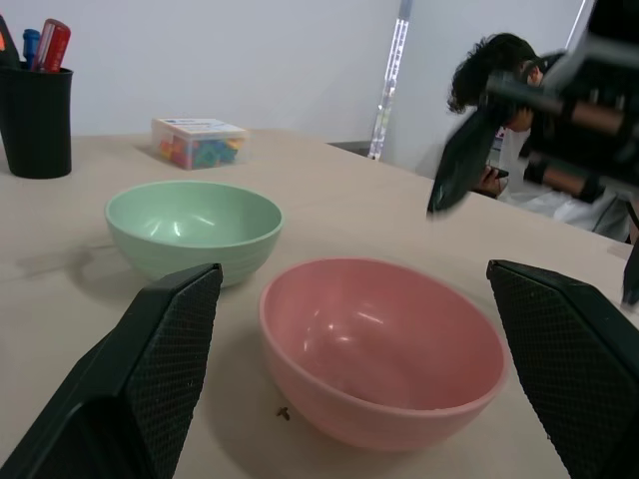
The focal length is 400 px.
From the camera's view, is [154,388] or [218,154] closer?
[154,388]

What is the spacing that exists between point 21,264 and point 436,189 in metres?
0.311

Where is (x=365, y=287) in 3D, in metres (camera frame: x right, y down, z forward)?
(0.031, 0.034, 0.283)

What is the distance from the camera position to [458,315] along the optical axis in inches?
9.92

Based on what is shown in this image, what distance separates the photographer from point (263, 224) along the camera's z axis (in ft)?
1.125

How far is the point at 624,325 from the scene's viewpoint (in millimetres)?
65

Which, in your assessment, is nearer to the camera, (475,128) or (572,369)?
(572,369)

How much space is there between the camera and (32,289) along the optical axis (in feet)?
0.903

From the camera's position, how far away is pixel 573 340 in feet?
0.227

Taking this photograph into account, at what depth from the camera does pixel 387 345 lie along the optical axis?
268 millimetres

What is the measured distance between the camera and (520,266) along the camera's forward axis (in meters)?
0.091

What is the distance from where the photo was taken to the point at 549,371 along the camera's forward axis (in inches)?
3.01

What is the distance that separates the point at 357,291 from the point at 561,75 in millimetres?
175

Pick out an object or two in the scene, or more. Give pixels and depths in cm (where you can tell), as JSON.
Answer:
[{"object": "pink bowl", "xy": [384, 348], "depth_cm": 26.6}, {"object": "person", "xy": [496, 55]}]

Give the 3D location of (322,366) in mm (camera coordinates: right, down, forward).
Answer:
(1, 79, 248)

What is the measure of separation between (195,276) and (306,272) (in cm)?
17.7

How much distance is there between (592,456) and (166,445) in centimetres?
7.1

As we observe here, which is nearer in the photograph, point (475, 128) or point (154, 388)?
point (154, 388)
